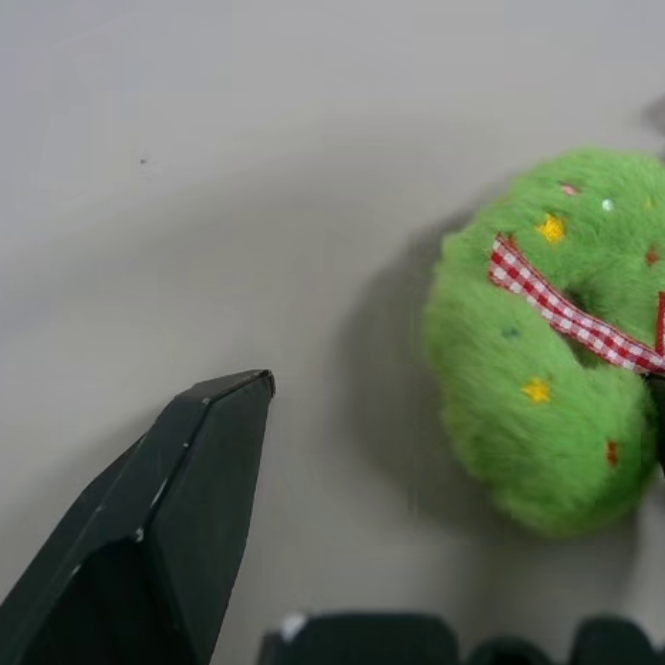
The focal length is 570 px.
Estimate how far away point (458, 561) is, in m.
0.099
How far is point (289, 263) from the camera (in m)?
0.117
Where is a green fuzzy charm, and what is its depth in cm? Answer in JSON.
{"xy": [550, 422], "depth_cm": 8.8}
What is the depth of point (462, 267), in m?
0.095
